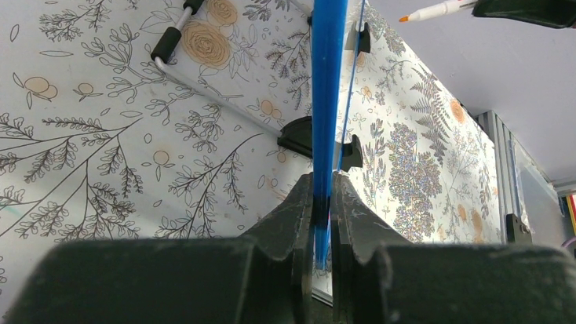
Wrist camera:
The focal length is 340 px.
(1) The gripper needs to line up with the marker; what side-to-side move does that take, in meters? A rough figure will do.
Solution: 0.10 right
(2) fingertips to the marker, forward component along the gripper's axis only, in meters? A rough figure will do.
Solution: 0.16
